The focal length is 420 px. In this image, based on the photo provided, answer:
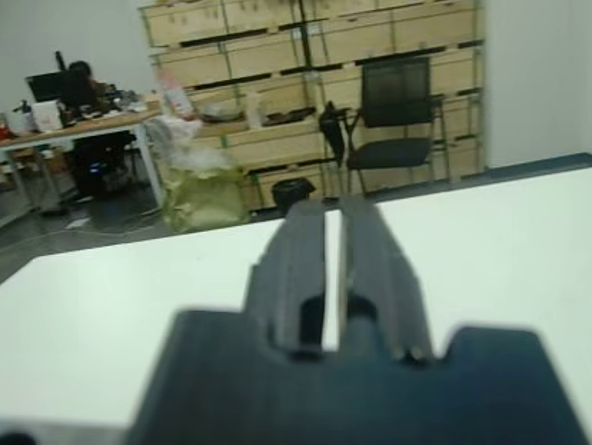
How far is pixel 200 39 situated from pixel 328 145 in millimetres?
1057

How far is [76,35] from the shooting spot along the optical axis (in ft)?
12.311

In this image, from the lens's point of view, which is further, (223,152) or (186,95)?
(186,95)

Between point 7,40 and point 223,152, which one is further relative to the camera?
point 7,40

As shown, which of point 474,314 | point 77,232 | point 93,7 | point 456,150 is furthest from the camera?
point 93,7

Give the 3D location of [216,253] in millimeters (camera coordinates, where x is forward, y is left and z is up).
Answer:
(610, 112, -45)

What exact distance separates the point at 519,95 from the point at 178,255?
2.317 m

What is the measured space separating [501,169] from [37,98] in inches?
132.87

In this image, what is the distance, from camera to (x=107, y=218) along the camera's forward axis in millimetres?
3256

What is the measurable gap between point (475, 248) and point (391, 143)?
192.1 cm

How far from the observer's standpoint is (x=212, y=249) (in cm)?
63.2

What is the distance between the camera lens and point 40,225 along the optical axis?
3.406 m

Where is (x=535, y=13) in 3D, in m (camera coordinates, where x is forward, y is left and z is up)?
(2.152, -1.245, 1.088)

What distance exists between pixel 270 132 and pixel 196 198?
63.6cm

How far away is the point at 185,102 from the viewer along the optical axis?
2718 millimetres

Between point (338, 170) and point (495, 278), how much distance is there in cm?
208.0

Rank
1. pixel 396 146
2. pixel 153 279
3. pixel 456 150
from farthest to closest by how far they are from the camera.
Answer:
pixel 456 150
pixel 396 146
pixel 153 279

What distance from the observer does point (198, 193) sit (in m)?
2.161

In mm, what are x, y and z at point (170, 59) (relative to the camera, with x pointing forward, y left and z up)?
(2766, 780, 1021)

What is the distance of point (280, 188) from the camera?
244.2 cm

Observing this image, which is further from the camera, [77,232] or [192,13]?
[77,232]

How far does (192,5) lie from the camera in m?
2.657

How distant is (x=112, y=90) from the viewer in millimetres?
3500
